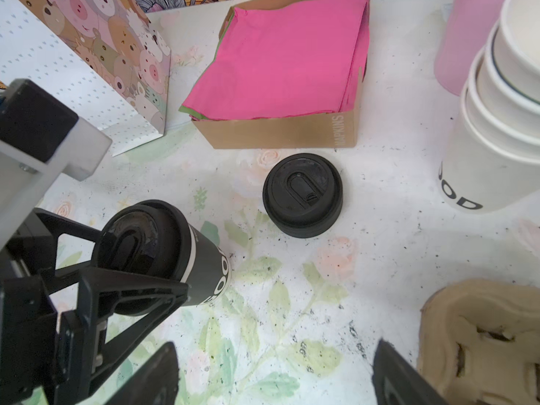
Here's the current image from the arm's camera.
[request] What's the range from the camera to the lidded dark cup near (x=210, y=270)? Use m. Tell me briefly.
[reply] The distance between the lens and the lidded dark cup near (x=210, y=270) is 0.233 m.
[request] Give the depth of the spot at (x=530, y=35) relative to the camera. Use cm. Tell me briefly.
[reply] The range from the camera to the spot at (x=530, y=35) is 11.8 cm.
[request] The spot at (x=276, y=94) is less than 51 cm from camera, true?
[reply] yes
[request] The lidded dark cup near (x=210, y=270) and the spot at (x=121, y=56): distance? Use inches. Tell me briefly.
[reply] Straight-line distance, the lidded dark cup near (x=210, y=270) to the spot at (x=121, y=56): 13.0 in.
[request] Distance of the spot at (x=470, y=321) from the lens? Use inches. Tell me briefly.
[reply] The range from the camera to the spot at (x=470, y=321) is 7.1 in.
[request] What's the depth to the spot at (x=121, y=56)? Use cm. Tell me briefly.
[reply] In this image, the depth of the spot at (x=121, y=56) is roughly 36.9 cm.
